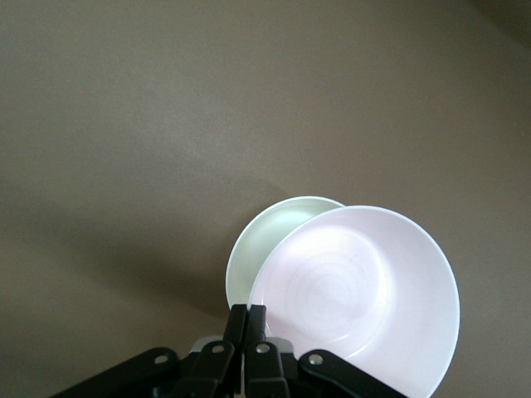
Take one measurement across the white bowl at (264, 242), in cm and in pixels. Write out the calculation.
Real size ~ 10.1 cm
Opposite edges: (225, 284), (313, 197)
Size in pixels = sqrt((313 - 225)**2 + (284 - 197)**2) = 124 px
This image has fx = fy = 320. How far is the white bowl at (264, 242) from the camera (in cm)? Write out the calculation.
Distance = focal length * real size / size in pixels = 320 * 10.1 / 124 = 26.1 cm
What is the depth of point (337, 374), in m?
0.10
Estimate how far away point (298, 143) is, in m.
0.27
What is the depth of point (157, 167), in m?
0.25
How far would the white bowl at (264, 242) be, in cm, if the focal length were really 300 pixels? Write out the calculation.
Distance = focal length * real size / size in pixels = 300 * 10.1 / 124 = 24.4 cm
